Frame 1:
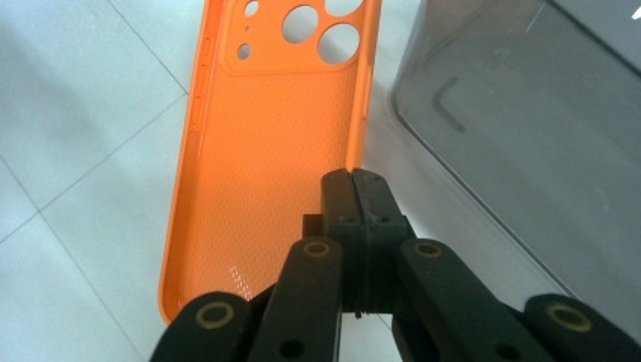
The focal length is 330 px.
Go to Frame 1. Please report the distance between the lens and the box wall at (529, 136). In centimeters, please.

15 cm.

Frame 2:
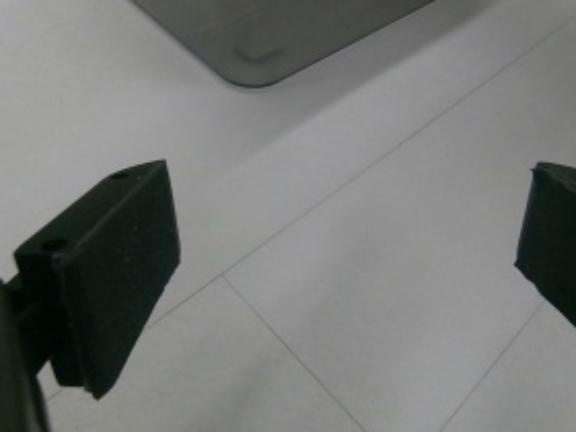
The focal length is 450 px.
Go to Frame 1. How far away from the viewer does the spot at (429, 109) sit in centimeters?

16 cm.

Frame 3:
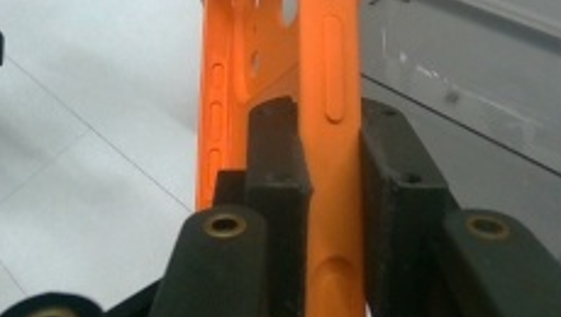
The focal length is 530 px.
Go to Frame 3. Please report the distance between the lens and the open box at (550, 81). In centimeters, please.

32 cm.

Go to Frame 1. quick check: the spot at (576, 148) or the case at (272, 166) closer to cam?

The case at (272, 166).

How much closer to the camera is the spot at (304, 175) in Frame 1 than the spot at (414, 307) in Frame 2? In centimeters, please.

6 cm.

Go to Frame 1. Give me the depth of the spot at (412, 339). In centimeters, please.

7 cm.

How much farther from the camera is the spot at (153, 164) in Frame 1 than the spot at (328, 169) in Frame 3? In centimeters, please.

7 cm.

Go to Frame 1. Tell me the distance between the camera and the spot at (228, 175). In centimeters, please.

12 cm.

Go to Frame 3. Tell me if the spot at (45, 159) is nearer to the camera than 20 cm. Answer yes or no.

No.

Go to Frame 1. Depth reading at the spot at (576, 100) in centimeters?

16 cm.

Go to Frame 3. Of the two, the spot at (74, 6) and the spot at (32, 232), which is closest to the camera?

The spot at (32, 232).

